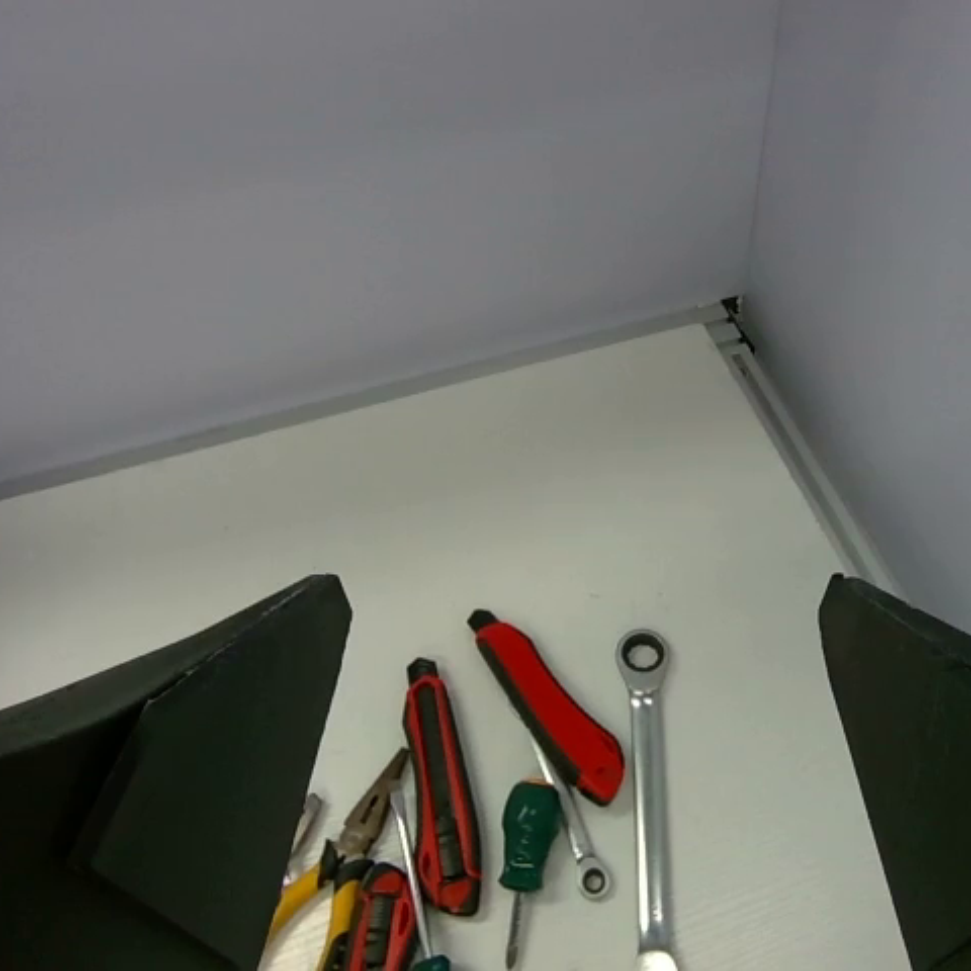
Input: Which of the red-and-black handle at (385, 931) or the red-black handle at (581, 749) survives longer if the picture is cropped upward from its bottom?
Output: The red-black handle
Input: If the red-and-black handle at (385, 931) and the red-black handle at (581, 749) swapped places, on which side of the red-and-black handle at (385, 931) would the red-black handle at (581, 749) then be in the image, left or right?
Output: Left
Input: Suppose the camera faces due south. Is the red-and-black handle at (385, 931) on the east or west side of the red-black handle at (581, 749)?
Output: East
